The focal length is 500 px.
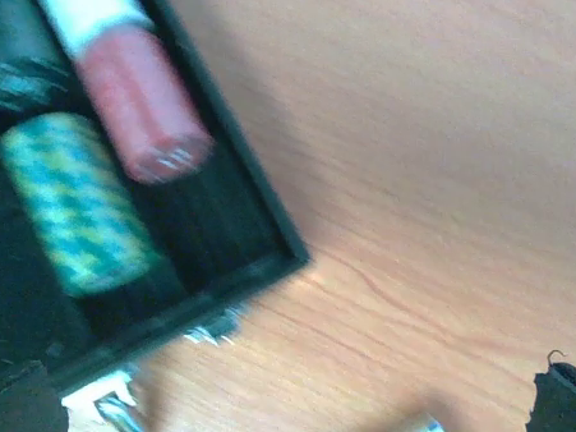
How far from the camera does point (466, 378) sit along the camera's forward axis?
228mm

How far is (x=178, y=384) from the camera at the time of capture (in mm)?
228

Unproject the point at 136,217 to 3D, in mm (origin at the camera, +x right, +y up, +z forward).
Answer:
(-62, -1, 205)

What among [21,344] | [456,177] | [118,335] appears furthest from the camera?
[456,177]

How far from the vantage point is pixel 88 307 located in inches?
8.26

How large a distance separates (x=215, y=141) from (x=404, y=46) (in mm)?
115

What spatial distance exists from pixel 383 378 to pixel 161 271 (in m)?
0.111

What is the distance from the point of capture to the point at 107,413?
0.660 feet

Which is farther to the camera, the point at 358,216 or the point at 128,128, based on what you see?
the point at 358,216

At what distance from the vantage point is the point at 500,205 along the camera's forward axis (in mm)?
242

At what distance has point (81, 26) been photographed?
0.700 ft

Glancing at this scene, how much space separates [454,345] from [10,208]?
21.2cm

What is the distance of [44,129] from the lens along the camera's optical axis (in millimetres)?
200

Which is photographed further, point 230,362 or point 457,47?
point 457,47

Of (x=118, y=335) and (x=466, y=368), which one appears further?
(x=466, y=368)

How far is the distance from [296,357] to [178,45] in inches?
5.82

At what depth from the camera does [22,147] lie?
0.200 m

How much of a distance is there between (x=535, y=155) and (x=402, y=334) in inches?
4.36

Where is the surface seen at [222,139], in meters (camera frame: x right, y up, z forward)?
(-0.028, 0.033, 0.215)

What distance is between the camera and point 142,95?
0.667 feet

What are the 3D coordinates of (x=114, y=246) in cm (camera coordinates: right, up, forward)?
(-6.7, -1.2, 19.3)

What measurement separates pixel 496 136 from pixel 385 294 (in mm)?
97

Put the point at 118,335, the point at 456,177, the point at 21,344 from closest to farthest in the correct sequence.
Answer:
1. the point at 118,335
2. the point at 21,344
3. the point at 456,177
